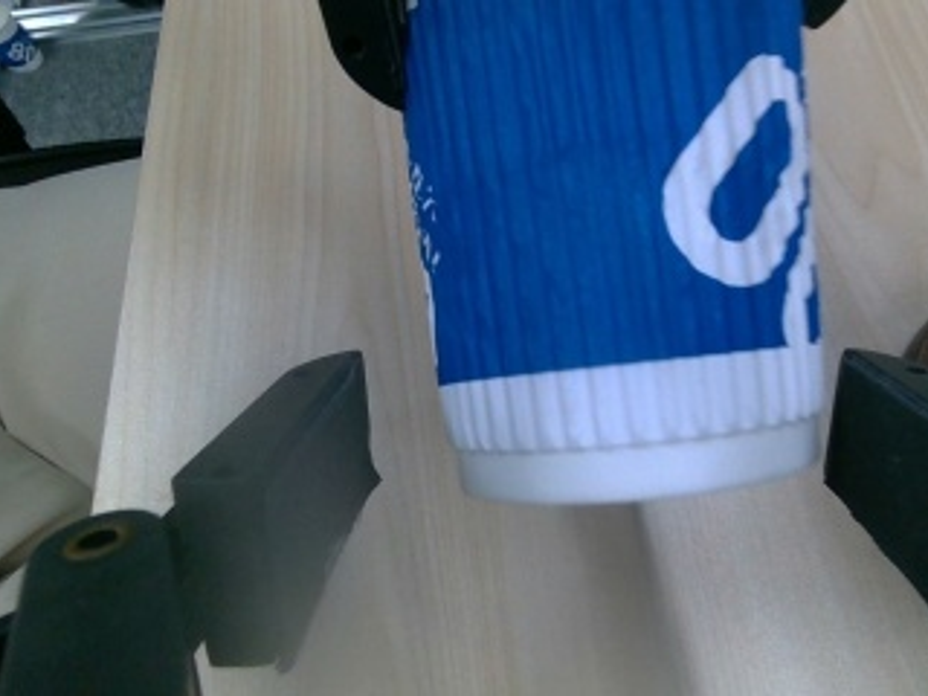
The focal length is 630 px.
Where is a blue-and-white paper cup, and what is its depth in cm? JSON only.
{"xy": [607, 111], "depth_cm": 6.2}
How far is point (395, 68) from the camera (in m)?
0.076
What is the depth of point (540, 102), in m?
0.063
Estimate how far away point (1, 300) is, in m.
0.267
